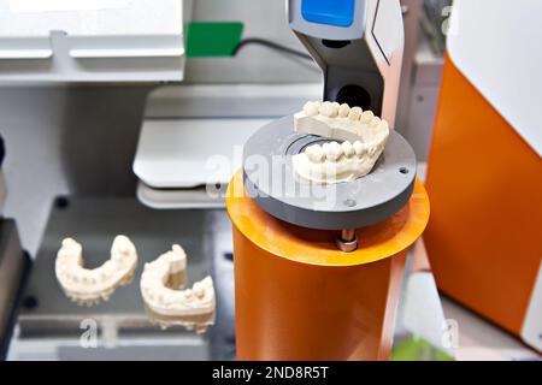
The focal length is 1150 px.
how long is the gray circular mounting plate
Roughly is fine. 4 in.
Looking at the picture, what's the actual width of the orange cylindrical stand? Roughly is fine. 4 in.
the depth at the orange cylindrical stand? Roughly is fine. 29 in.
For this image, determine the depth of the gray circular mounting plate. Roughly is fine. 29 in.
